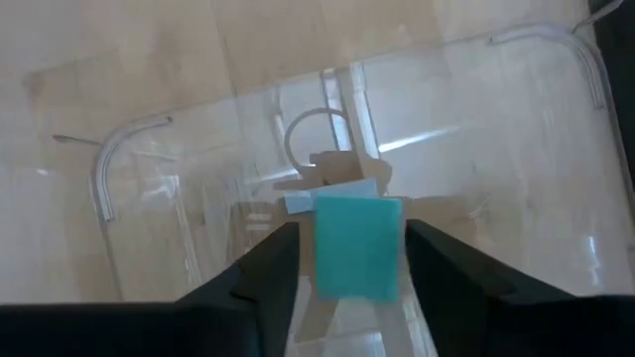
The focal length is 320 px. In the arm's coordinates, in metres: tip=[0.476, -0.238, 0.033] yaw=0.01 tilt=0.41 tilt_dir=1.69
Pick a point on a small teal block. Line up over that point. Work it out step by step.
Small teal block: at (369, 256)
Spot straight below the gripper: (348, 227)
Error right in the picture ≈ 0.008 m
Error up in the picture ≈ -0.010 m
Picture right, in the arm's axes = (cos(yaw), sin(yaw)) = (cos(0.01), sin(0.01)) = (1.000, 0.010)
Picture up, in the arm's axes = (-sin(yaw), cos(yaw)) = (-0.010, 1.000)
Move = error right × picture right + error up × picture up = 0.008 × (1.000, 0.010) + (-0.010) × (-0.010, 1.000) = (0.008, -0.010) m
New position = tip + move = (0.476, -0.238) + (0.008, -0.010) = (0.484, -0.248) m
Distance to move = √(0.008² + (-0.010)²) = 0.013 m
Already lined up (within 0.02 m)? 0.013 < 0.02, so yes
